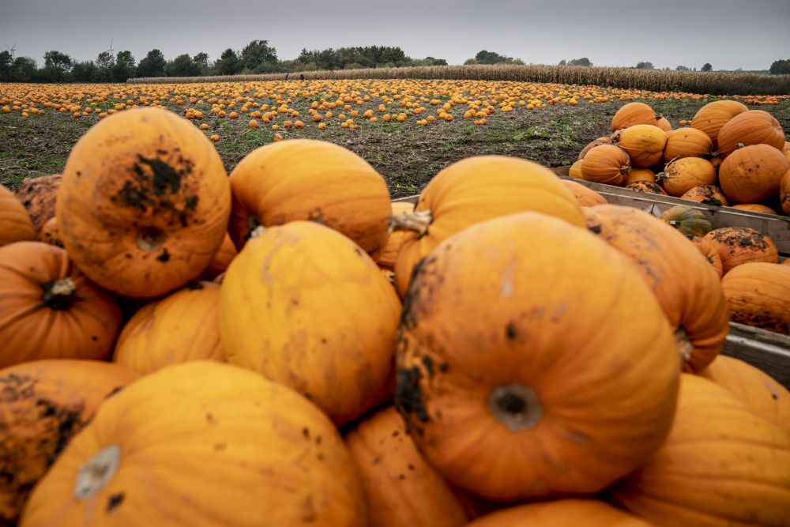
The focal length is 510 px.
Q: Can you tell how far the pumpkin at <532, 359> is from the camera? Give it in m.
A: 0.434 metres.
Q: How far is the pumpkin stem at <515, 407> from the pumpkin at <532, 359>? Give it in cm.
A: 5.4 centimetres.
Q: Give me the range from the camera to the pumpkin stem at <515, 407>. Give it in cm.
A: 45.7 centimetres.
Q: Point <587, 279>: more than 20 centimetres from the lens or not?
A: Yes.
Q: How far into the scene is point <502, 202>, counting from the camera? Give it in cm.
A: 62.9 centimetres.
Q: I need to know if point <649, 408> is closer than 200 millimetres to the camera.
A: No.
